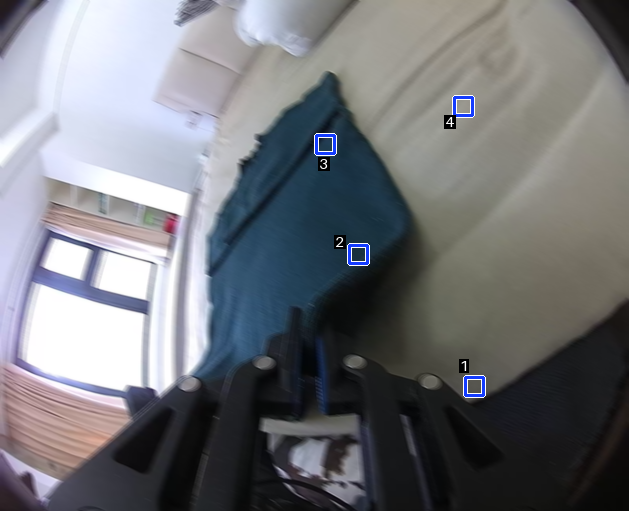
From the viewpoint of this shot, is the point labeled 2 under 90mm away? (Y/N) N
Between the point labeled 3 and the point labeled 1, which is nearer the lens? point labeled 1
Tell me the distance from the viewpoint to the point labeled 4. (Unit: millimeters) 147
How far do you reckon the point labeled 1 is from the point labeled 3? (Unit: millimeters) 308
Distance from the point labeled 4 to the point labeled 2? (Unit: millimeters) 168
